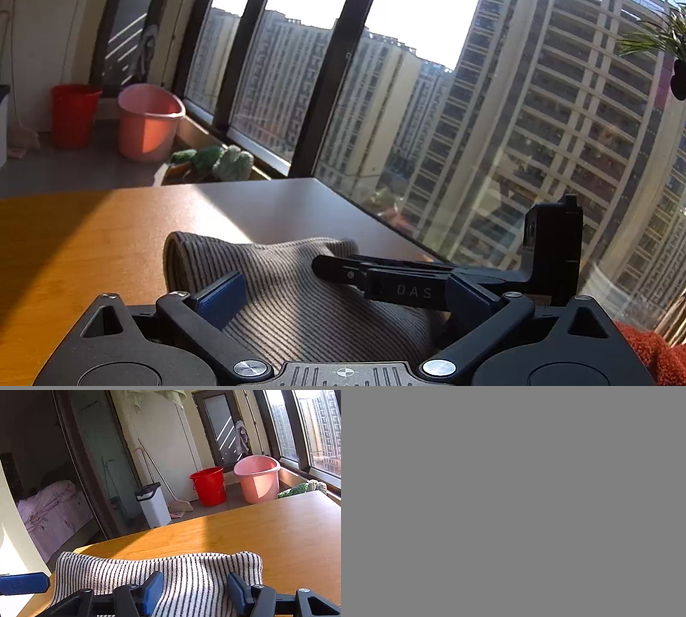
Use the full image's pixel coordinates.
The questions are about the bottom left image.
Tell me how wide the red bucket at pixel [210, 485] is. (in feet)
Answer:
0.9 feet
